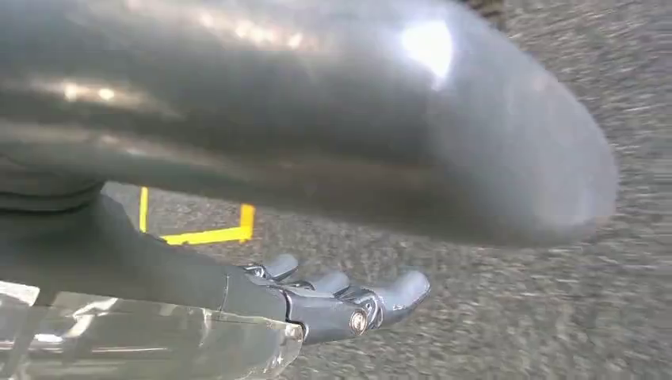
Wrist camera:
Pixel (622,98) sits 0.242 m from the camera.
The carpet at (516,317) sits 0.274 m from the camera.
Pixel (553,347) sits 0.257 m from the camera.
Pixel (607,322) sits 0.237 m from the camera.
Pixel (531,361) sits 0.266 m from the camera.
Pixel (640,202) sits 0.231 m from the camera.
